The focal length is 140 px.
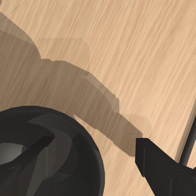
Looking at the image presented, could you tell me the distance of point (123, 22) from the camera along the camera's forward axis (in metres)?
0.122

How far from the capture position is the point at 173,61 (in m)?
0.123

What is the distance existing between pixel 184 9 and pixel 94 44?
0.086 meters

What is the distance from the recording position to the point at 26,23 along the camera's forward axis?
124 millimetres

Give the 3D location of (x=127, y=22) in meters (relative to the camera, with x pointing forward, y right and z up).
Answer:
(0.122, 0.026, 0.068)

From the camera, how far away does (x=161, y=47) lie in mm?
123

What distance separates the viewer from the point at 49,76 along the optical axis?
0.412 feet

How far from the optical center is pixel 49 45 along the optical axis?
12.4 centimetres

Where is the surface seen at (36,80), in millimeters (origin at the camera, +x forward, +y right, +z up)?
(126, -56, 16)

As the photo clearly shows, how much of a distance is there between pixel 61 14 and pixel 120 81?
0.081 meters

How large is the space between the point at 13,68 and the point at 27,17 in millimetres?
47

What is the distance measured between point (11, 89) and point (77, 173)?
0.316 ft

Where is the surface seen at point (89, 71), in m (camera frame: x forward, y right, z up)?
(0.125, -0.008, 0.024)

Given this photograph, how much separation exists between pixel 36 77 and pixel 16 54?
2.7 centimetres

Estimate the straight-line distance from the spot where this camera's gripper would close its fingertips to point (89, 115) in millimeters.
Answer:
31

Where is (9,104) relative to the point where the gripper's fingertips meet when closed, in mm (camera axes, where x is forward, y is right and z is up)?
(5, -79, 40)

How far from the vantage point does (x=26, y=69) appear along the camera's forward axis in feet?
0.413

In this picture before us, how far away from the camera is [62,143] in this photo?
12.4cm

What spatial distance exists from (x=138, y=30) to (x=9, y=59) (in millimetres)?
119

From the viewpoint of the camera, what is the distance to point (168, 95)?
0.125 m
